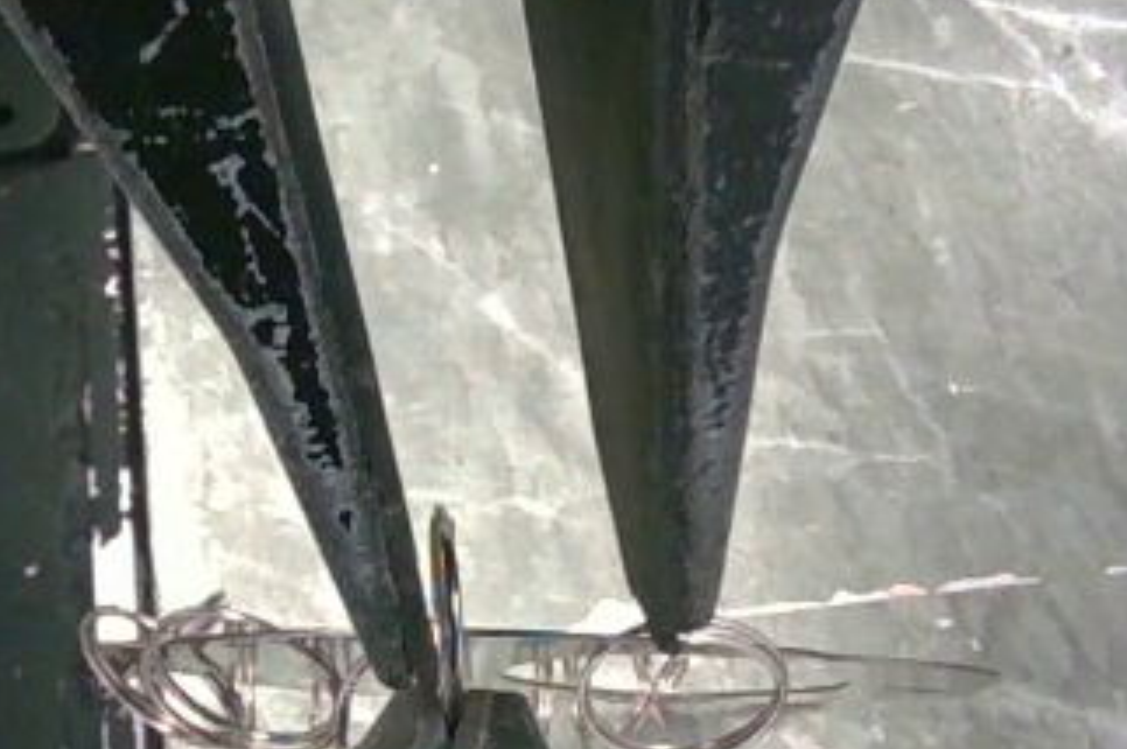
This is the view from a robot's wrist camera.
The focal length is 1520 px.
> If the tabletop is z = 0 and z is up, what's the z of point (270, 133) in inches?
11.2
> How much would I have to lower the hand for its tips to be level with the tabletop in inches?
8.8
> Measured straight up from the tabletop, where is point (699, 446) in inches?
10.1
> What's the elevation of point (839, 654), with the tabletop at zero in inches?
0.0
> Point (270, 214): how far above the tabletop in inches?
11.1
